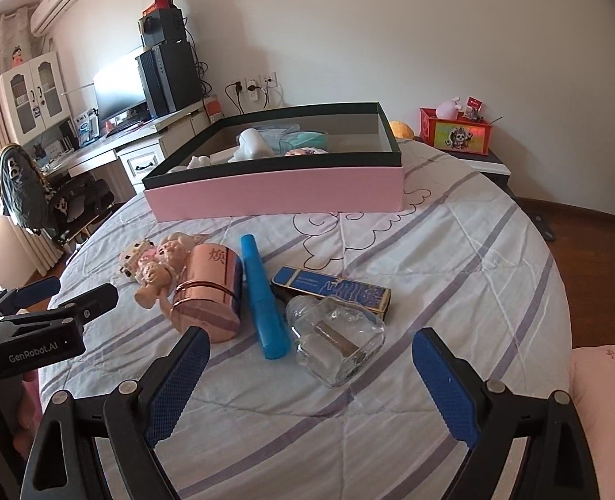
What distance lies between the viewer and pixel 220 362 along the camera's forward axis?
0.15 m

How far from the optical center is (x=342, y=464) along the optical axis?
0.10 meters

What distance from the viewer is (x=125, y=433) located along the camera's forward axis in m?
0.05

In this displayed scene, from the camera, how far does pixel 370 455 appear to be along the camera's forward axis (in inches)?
3.89

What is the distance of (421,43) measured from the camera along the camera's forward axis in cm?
94.7

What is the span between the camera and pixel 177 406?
74 millimetres

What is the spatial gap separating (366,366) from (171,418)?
104 millimetres

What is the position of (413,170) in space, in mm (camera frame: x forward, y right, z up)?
(302, 127, 96)

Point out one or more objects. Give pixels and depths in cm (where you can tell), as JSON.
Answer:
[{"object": "glass bottle", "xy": [336, 344]}, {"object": "pink box", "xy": [279, 193], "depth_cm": 25.4}, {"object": "blue tube", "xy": [265, 304], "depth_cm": 15.9}]

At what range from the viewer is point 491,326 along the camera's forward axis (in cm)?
13.8

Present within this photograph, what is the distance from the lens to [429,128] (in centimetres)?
105.2

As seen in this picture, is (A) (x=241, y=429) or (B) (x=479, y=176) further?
(B) (x=479, y=176)

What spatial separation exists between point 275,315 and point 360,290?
0.05 metres

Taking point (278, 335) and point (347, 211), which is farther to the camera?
point (347, 211)

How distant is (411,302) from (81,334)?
198 millimetres

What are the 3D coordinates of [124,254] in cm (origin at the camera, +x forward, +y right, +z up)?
(21.5, -17.3, -0.3)

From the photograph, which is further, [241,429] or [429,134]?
[429,134]

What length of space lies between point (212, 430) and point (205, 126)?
1.45 metres
